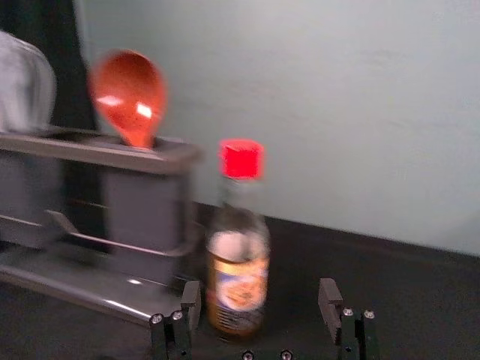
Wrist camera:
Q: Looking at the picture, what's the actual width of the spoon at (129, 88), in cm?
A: Roughly 7.0 cm.
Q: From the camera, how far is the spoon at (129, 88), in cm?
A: The spoon at (129, 88) sits about 25.7 cm away.
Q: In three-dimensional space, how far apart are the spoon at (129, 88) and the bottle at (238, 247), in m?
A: Around 0.166 m.
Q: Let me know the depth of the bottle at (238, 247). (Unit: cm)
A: Depth: 22.6 cm.
